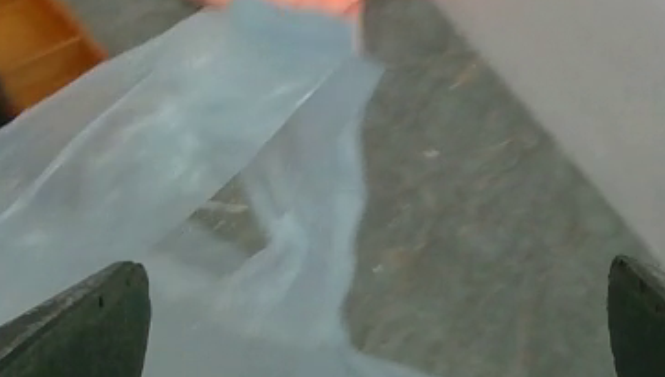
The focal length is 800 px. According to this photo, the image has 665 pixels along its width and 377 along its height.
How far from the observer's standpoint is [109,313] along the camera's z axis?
0.129 m

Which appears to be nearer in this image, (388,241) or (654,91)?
(388,241)

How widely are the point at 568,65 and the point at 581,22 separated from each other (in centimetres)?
5.0

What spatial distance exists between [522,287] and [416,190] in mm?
133

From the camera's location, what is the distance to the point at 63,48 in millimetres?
625

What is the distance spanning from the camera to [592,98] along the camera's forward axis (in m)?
0.823

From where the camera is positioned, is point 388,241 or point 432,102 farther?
point 432,102

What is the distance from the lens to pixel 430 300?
68.0 cm

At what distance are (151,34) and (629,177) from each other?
0.504m

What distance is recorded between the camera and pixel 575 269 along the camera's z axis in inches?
29.72

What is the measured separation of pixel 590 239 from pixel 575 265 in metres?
0.041

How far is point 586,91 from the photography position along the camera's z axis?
824mm

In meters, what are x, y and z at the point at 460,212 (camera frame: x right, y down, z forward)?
(0.121, 0.022, 0.741)

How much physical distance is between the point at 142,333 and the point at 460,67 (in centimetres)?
73.0

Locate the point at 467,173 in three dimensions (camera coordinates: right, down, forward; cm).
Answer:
(13.2, -1.4, 76.8)

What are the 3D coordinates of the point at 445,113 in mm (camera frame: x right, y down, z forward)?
(115, -76, 797)

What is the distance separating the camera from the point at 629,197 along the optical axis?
821 mm

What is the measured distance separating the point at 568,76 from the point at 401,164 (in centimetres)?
22.9

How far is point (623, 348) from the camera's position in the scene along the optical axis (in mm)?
136

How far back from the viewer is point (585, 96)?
827mm
